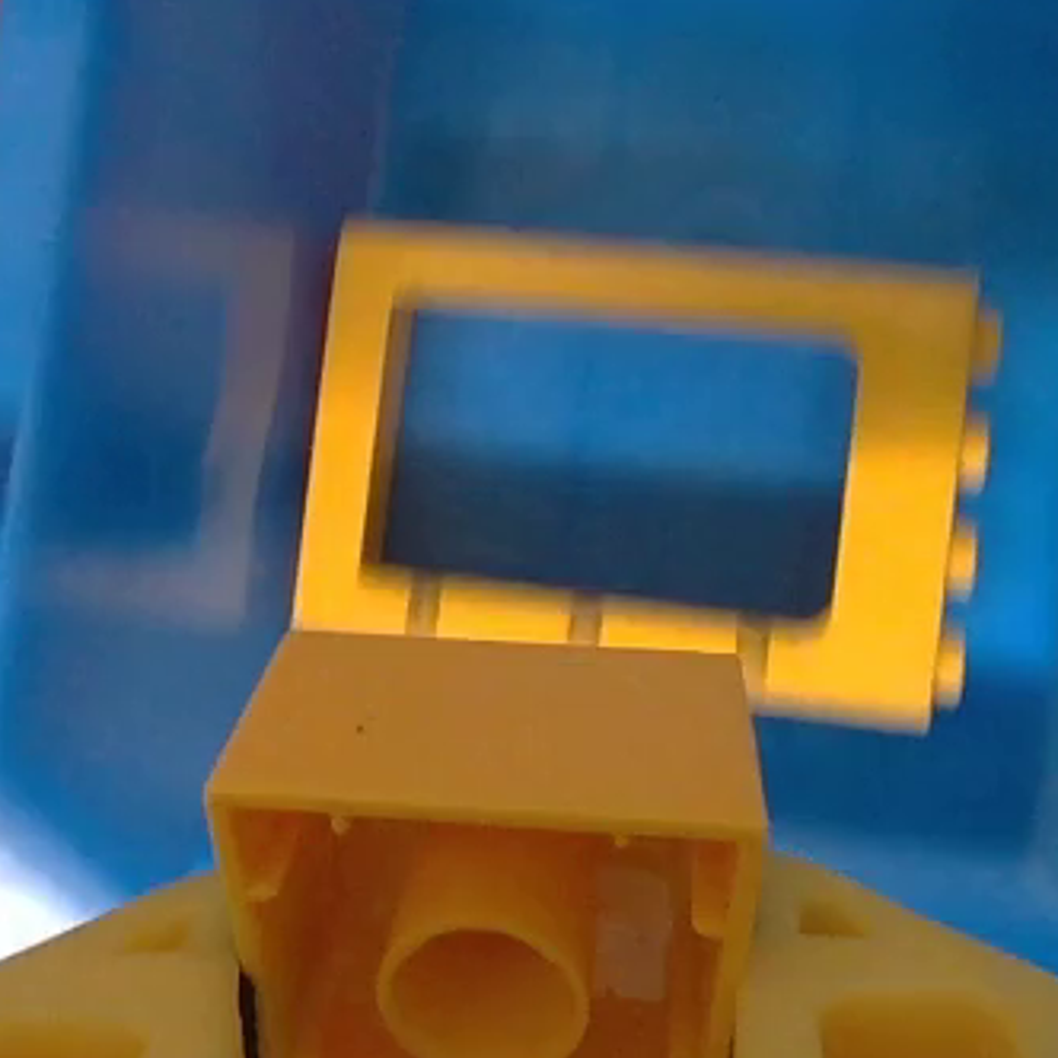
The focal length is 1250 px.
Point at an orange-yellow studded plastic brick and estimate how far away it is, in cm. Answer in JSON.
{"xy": [489, 846], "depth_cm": 7.2}
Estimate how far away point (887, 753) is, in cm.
21.0
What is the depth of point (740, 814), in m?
0.065
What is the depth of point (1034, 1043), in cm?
6.4
